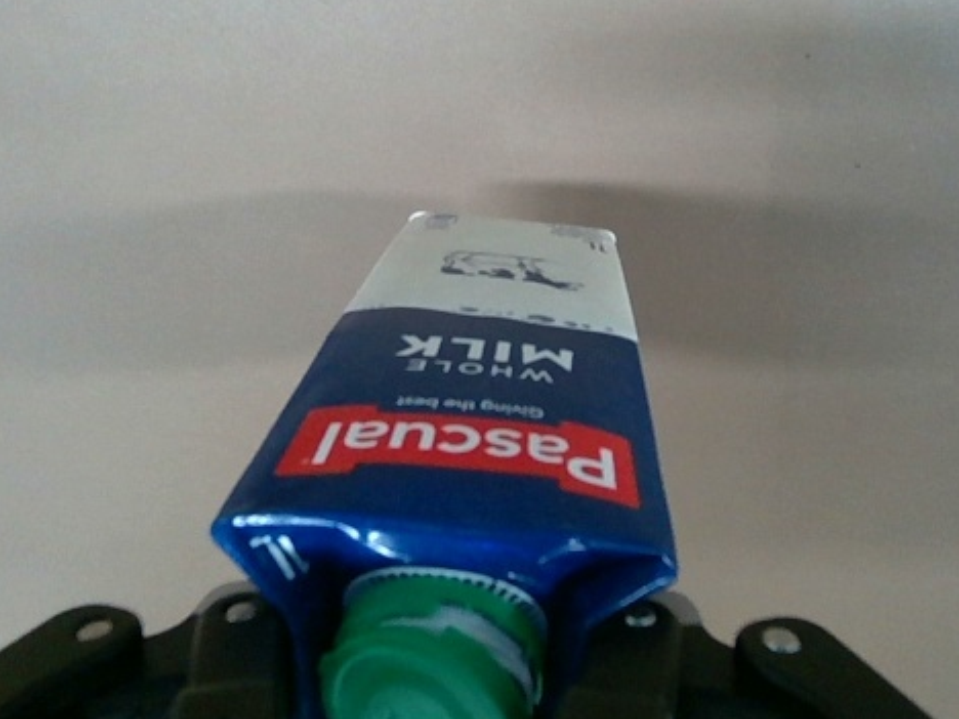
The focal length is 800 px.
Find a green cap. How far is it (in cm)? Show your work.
Pixel: (431, 670)
Edges: (322, 662), (539, 662)
Apparent size = 539 - 322 = 217 px
Physical size ≈ 3.1 cm
Depth = focal length × physical size / apparent size = 800 × 3.1 / 217 = 11.4 cm
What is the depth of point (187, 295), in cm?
42.2
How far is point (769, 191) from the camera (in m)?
0.39
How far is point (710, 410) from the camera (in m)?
0.43
